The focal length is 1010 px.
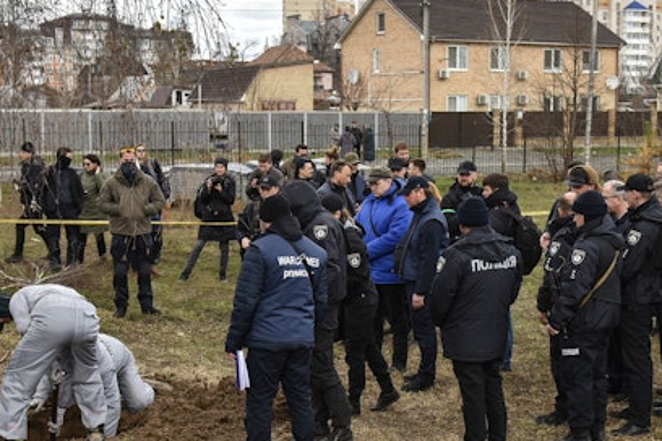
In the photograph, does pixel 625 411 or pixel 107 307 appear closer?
pixel 625 411

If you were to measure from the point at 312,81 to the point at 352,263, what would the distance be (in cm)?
4942

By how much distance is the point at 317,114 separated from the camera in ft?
126

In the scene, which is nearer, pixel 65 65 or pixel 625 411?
pixel 65 65

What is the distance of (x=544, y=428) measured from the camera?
331 inches

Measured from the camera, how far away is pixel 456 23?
173ft

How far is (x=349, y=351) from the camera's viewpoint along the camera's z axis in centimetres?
860

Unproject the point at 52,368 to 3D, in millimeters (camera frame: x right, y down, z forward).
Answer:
(-2077, 1111, 7598)

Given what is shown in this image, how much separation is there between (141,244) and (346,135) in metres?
13.2

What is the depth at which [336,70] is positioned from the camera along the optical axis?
7066 cm

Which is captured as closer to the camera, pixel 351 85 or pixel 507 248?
pixel 507 248

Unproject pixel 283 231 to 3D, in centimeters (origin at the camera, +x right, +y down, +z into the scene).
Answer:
(-32, 7, 680)

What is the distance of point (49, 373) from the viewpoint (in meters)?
7.59

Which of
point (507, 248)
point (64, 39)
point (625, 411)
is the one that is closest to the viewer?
point (64, 39)

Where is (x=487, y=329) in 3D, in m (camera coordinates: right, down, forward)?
(1.13, 0.79, 7.22)

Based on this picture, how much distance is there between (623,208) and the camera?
8.60 meters

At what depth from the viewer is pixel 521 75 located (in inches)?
2055

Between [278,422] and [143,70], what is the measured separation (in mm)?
3846

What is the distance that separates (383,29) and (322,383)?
48420 mm

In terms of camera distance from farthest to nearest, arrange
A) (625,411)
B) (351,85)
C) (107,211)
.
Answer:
(351,85)
(107,211)
(625,411)

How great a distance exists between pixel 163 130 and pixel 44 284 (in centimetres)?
2170

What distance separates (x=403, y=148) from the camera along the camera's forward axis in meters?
12.6

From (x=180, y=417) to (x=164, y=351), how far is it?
2.76 m
